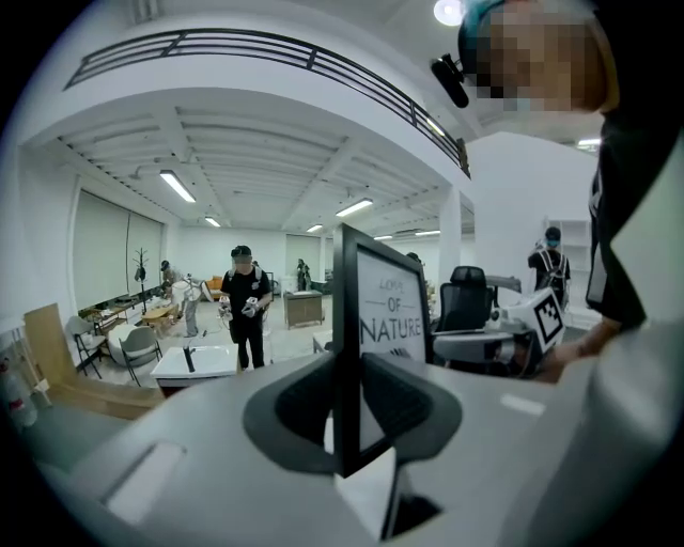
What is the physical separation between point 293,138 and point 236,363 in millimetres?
2284

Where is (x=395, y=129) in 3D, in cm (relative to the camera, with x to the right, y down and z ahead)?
(51.5, -147.0, 127.2)

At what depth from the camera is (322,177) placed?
221.8 cm

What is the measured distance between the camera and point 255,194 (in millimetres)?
3023

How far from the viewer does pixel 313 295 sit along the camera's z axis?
11.500ft

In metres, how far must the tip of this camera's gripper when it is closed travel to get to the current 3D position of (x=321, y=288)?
6.026

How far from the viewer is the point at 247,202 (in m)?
3.397

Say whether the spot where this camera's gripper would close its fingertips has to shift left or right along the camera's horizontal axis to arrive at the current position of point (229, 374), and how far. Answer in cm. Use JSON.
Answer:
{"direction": "left", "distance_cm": 77.7}

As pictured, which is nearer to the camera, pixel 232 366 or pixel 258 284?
pixel 232 366

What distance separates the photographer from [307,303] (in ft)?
11.286

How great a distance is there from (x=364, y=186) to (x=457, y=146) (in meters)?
2.224

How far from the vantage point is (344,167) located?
7.047ft

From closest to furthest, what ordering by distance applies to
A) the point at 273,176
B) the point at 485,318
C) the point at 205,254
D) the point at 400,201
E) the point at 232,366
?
the point at 232,366 < the point at 485,318 < the point at 273,176 < the point at 400,201 < the point at 205,254

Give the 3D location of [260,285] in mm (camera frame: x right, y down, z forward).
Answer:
(-891, 119, 1581)

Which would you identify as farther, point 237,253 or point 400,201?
point 400,201

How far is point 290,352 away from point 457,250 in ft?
9.869

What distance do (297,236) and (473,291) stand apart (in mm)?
5368

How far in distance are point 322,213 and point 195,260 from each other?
436.9 cm

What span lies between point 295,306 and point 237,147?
291.7 cm

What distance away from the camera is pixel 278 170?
2174 mm

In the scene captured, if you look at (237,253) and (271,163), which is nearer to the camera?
(237,253)

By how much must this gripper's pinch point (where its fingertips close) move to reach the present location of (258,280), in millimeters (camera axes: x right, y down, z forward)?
(-915, 9, 1456)

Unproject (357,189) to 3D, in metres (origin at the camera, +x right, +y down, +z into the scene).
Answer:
(0.243, -1.669, 2.951)

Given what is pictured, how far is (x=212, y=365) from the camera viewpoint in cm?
83.2

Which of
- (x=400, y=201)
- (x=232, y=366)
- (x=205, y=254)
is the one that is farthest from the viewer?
(x=205, y=254)

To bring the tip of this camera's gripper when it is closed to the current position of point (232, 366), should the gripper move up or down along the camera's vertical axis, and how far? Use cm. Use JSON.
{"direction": "down", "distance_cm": 58.4}

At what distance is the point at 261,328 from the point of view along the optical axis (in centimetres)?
168.3
